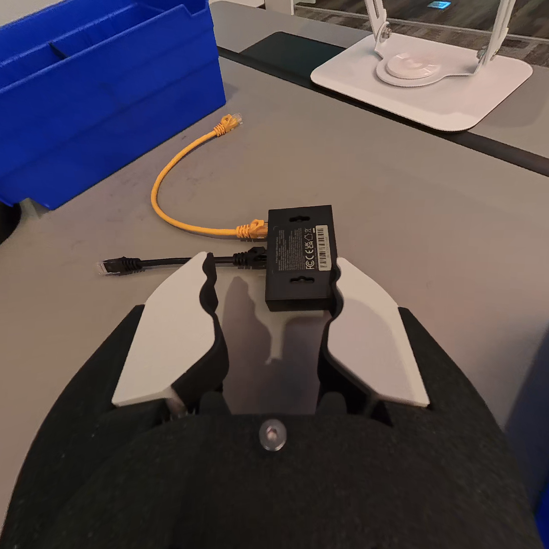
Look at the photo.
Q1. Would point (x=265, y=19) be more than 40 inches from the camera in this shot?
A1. No

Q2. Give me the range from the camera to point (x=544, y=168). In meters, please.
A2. Estimated at 0.206 meters.

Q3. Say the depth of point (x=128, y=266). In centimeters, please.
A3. Around 20.3 centimeters.

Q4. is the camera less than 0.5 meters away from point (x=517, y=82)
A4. Yes

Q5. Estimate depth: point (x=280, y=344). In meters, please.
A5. The camera is 0.167 meters from point (x=280, y=344).

